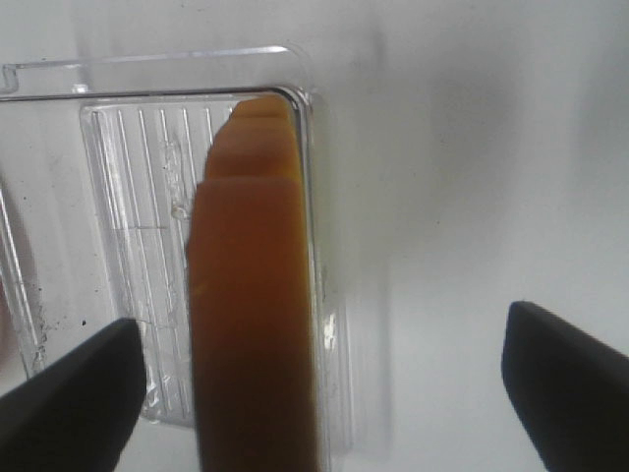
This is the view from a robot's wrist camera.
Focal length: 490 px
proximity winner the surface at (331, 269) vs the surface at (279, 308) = the surface at (279, 308)
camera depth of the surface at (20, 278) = 274 millimetres
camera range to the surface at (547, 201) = 183 millimetres
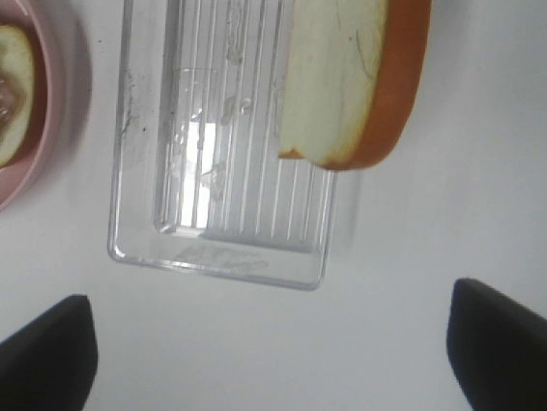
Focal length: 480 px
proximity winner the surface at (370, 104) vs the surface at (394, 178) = the surface at (370, 104)
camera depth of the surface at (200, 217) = 340 millimetres
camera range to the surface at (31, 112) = 319 millimetres
